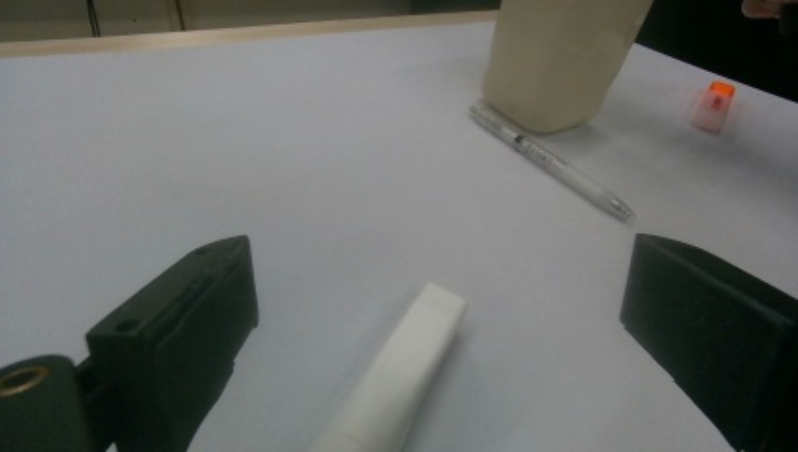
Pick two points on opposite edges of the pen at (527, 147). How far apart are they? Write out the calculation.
Real span ≈ 14.4 cm
Edge pixels: (470, 109), (633, 218)
Span in pixels = √((633 - 470)² + (218 - 109)²) = 196 px
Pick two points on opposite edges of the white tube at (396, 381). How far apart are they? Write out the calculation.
Real span ≈ 2.0 cm
Edge pixels: (372, 364), (421, 399)
Span in pixels = √((421 - 372)² + (399 - 364)²) = 60 px
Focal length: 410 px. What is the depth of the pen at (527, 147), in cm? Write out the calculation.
Distance from the camera = focal length · real span / span in pixels = 410 · 14.4 / 196 = 30.1 cm
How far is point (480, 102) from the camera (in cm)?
35.3
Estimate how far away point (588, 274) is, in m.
0.215
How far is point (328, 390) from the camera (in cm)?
15.2
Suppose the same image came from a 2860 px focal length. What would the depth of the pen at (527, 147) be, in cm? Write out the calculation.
Distance from the camera = focal length · real span / span in pixels = 2860 · 14.4 / 196 = 210.1 cm
